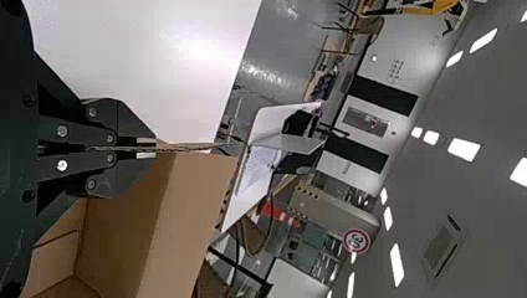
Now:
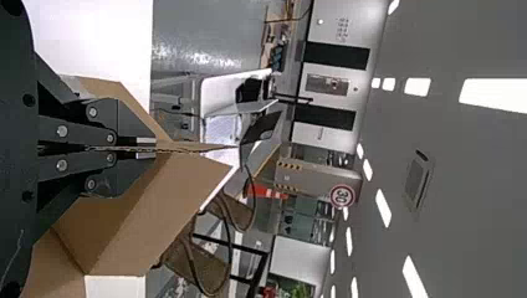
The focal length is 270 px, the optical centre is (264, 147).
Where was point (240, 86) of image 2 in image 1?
[290, 117]
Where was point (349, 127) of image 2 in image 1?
[378, 169]
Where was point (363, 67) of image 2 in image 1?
[407, 113]
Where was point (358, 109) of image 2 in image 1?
[391, 154]
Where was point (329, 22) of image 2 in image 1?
[383, 61]
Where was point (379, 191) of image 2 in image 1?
[396, 246]
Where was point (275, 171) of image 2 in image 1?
[292, 195]
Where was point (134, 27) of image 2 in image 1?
[224, 67]
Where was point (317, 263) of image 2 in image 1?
out of view
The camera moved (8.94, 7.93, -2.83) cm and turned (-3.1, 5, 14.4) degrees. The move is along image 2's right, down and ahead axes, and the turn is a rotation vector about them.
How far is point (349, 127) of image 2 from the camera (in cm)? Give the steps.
Match in image 1: (378, 169)
Lens distortion: small
Without the rotation = (378, 169) rotated by (3.1, -5, -14.4) degrees = (351, 129)
Shift in x = 351 − 349 = 2 px, too small to triangulate
Depth ≈ 981.5 cm
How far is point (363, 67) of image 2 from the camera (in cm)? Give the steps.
Match in image 1: (407, 113)
Lens distortion: small
Without the rotation = (407, 113) rotated by (3.1, -5, -14.4) degrees = (366, 69)
Shift in x = 366 − 363 = 3 px, too small to triangulate
Depth ≈ 913.7 cm
